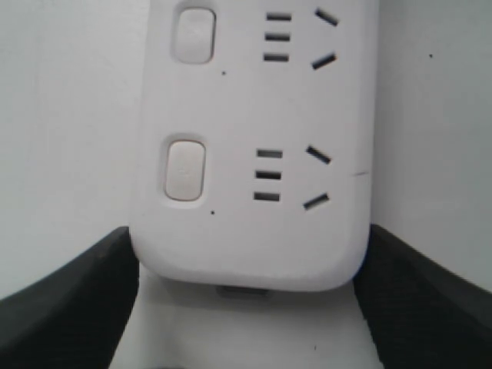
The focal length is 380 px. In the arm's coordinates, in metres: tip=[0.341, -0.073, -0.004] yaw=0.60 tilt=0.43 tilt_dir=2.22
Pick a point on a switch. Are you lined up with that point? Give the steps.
Switch: pixel (194, 42)
Going straight down, the gripper lands at: (249, 268)
Error right in the image: about -0.017 m
Error up in the image: about 0.070 m
Image right, in the arm's axes = (cos(yaw), sin(yaw)) = (cos(0.60), sin(0.60)) = (0.825, 0.565)
Image up, in the arm's axes = (-sin(yaw), cos(yaw)) = (-0.565, 0.825)
Move = error right * image right + error up * image up = -0.017 * (0.825, 0.565) + 0.070 * (-0.565, 0.825) = (-0.054, 0.048) m
Target = tip + move = (0.341, -0.073) + (-0.054, 0.048) = (0.287, -0.025) m
Length of the move = sqrt((-0.054)^2 + 0.048^2) = 0.072 m
Lined up (within 0.02 m)? 0.072 >= 0.02, so no
